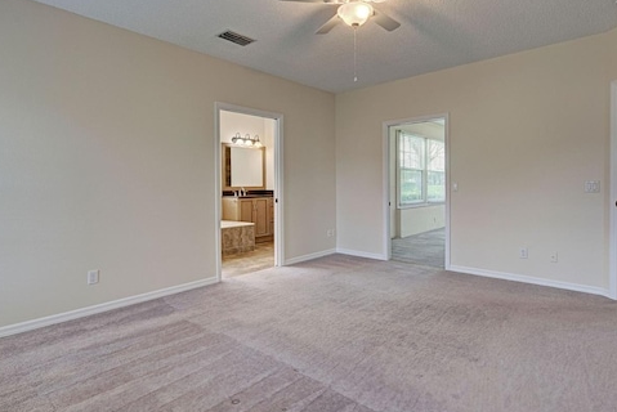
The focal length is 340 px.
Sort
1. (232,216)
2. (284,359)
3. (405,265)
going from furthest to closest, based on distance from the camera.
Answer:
(232,216)
(405,265)
(284,359)

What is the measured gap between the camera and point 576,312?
117 inches

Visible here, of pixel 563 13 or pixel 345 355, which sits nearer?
pixel 345 355

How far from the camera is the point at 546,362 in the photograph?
7.14ft

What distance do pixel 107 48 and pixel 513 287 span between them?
491 cm

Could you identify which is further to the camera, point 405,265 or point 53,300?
point 405,265

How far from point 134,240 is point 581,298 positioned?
4.61 metres

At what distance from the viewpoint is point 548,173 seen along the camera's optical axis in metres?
3.68

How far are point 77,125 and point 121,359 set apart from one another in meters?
2.09

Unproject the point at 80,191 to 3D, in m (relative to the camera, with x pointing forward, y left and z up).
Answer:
(3.25, 2.05, 0.14)

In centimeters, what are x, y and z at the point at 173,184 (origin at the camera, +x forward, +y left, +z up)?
(387, 147, 24)

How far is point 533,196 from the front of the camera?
3800 millimetres

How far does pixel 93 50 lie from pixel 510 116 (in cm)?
451

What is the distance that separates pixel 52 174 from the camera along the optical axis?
10.2ft

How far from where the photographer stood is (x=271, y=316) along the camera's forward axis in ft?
10.4

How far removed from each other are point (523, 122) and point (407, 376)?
3323 millimetres

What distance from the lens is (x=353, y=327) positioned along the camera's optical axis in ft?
9.35

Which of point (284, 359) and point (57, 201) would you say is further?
point (57, 201)

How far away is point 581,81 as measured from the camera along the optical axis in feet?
11.2

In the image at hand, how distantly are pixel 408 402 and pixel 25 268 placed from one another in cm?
316

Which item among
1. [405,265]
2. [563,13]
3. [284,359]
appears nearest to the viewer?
[284,359]

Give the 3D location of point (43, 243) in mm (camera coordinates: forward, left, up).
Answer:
(3086, 2237, -318)

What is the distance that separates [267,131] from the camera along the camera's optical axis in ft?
27.5
